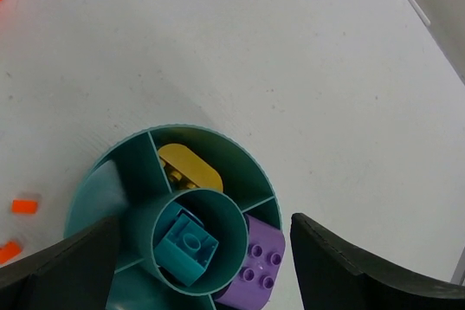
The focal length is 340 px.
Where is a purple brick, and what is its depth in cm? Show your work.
Pixel: (248, 292)
Opposite edges: (237, 308), (269, 226)
Apparent size = √((269 - 237)² + (308 - 226)²) = 88 px
Physical size ≈ 5.9 cm
Distance from the camera = focal length × physical size / apparent size = 340 × 5.9 / 88 = 22.8 cm
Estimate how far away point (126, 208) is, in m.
0.272
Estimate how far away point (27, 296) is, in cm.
7.8
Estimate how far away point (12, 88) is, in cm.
26.9
